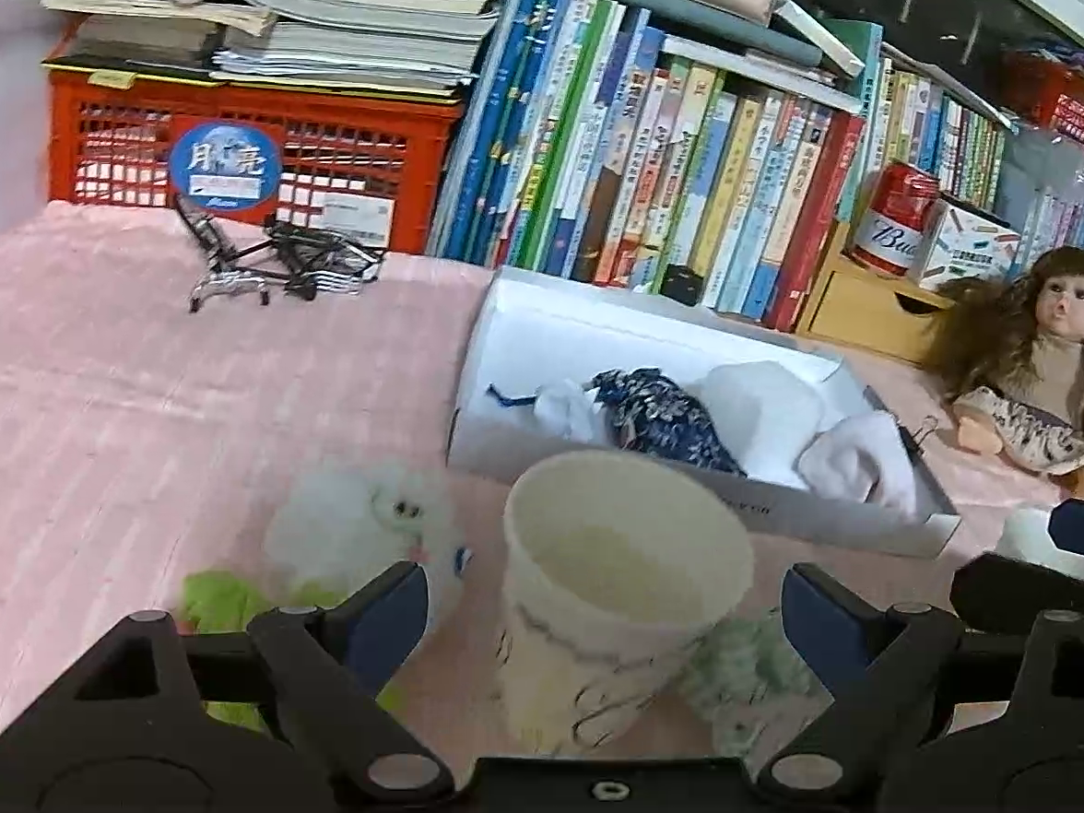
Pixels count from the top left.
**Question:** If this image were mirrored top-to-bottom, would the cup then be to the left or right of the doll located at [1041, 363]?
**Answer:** left

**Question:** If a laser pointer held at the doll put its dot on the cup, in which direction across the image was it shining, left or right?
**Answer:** left

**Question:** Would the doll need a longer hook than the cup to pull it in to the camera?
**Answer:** yes

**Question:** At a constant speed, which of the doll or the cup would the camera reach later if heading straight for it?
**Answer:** the doll

